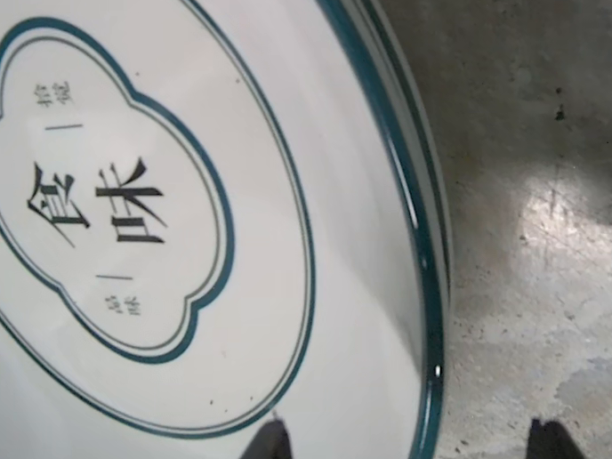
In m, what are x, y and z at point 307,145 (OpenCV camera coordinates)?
(0.001, -0.015, 0.114)

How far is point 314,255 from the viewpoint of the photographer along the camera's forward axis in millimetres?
129

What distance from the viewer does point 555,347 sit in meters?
0.136

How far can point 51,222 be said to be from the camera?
178 millimetres

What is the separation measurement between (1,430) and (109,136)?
10.6 cm

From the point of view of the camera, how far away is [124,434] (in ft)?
0.642

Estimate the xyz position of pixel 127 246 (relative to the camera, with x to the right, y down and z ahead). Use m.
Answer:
(-0.044, 0.002, 0.166)

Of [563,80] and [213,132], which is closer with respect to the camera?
[563,80]

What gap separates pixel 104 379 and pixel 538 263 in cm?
12.9

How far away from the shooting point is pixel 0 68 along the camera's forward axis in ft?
0.522

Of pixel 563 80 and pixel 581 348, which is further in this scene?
pixel 581 348

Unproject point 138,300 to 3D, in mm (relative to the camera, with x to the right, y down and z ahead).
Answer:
(-42, 15, 173)

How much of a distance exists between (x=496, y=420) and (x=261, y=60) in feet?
0.335

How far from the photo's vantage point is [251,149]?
0.129m

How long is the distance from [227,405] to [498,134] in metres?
0.097

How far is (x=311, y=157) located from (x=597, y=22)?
0.059m

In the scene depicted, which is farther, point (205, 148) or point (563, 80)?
point (205, 148)

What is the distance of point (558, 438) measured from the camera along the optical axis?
0.291ft

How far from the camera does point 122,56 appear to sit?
5.40 inches

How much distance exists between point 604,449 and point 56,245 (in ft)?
0.490

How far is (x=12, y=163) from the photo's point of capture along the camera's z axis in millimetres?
174
